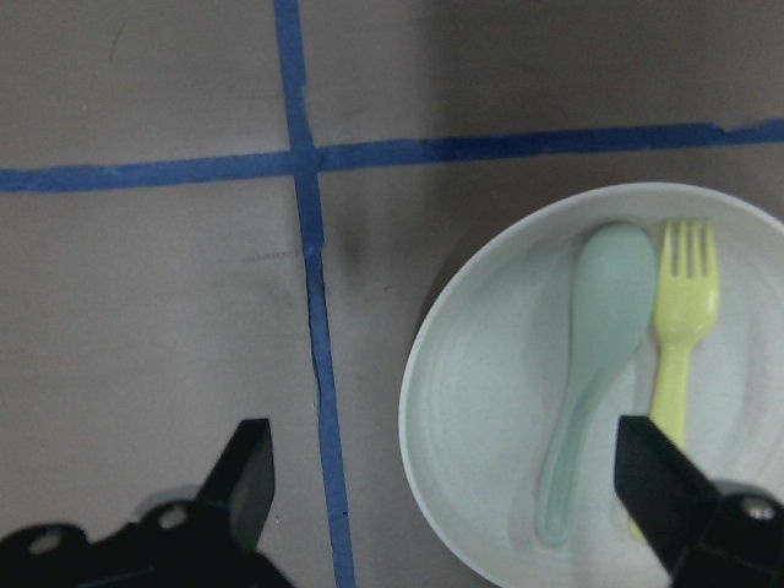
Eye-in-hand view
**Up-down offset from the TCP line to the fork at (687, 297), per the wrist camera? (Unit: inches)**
Move 0.8 inches up.

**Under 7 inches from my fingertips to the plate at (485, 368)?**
yes

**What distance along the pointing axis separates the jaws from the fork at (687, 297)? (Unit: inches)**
3.4 inches or so.

